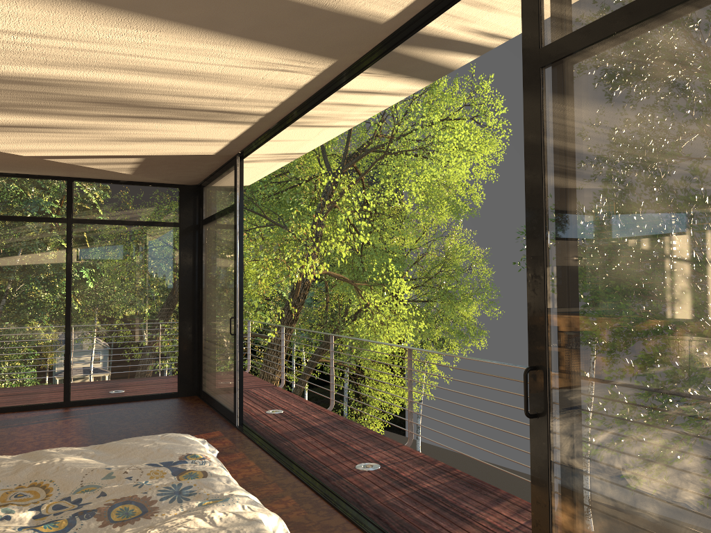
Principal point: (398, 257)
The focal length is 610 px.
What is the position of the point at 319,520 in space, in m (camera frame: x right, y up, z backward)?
(-0.43, -1.43, -3.32)

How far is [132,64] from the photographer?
2.86m

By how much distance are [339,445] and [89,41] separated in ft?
11.3

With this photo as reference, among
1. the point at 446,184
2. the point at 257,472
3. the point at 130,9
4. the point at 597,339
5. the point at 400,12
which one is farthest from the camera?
the point at 446,184

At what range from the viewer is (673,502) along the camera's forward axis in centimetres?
157

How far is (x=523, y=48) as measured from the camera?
2.10 m

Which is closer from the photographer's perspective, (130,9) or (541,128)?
(541,128)

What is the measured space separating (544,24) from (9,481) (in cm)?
243

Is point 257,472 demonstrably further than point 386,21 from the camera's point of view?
Yes

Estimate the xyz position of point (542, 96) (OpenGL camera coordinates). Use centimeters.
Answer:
(48, 53, -202)

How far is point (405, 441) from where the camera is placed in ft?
158

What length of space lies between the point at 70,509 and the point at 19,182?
18.5 ft

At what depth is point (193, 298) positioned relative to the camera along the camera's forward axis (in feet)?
23.8

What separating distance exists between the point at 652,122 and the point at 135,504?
1.91 metres

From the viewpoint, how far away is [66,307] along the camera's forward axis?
6613 millimetres

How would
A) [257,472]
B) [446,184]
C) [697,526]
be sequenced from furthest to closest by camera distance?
1. [446,184]
2. [257,472]
3. [697,526]

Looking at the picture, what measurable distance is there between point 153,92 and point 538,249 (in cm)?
240

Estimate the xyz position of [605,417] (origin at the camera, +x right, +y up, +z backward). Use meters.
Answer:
(0.60, -0.46, -1.77)

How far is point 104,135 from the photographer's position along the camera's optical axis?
165 inches

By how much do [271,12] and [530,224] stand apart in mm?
1373

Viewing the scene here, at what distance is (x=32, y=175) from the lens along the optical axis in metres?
6.52

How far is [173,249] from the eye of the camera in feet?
23.5

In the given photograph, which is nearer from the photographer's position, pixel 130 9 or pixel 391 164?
pixel 130 9
